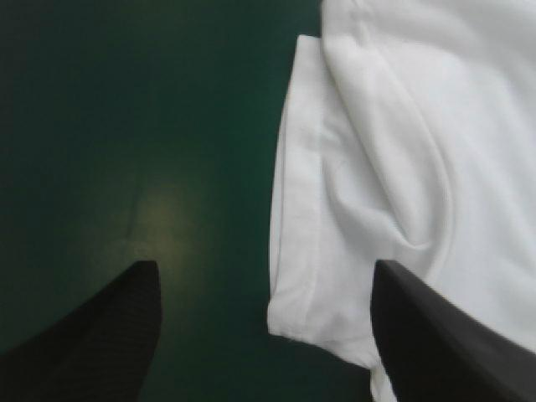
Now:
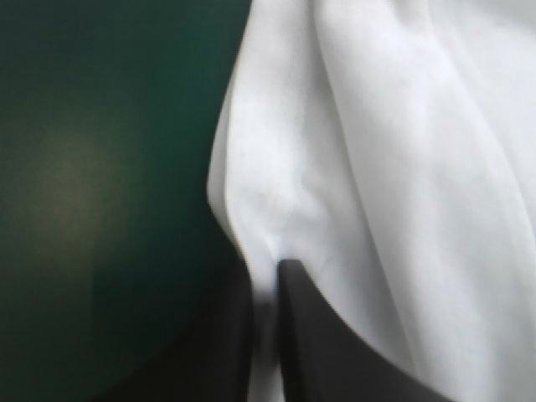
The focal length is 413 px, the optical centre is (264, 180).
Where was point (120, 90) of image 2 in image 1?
[241, 90]
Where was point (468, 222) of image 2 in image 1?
[406, 134]
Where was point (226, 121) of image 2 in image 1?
[288, 97]
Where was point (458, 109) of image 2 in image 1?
[395, 83]
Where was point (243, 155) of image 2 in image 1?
[296, 111]
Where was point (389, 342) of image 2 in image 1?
[373, 197]
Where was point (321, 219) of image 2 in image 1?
[335, 139]
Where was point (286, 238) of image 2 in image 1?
[318, 148]
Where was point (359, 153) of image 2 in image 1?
[350, 107]
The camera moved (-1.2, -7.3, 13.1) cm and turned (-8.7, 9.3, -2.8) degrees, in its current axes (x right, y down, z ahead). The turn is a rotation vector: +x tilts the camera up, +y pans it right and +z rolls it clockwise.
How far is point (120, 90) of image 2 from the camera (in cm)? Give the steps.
Match in image 1: (241, 90)
Lens distortion: small
Corrected for the turn = (241, 90) rotated by (8.7, -9.3, 2.8) degrees = (176, 16)
Parallax in y = 16 - 90 = -74 px
Pixels from centre = 16 - 180 = -164 px
Depth = (focal length × move down - pixels from centre × move ahead) / parallax = (413 × (-7.3) - (-164) × 13.1) / (-74) = (-3014.9 - (-2148.4)) / (-74) = -866.5 / (-74) = 11.7 cm
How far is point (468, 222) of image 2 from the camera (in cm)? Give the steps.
Match in image 1: (406, 134)
Lens distortion: small
Corrected for the turn = (406, 134) rotated by (8.7, -9.3, 2.8) degrees = (341, 78)
Parallax in y = 78 - 222 = -144 px
Pixels from centre = 78 - 180 = -102 px
Depth = (focal length × move down - pixels from centre × move ahead) / parallax = (413 × (-7.3) - (-102) × 13.1) / (-144) = (-3014.9 - (-1336.2)) / (-144) = -1678.7 / (-144) = 11.7 cm
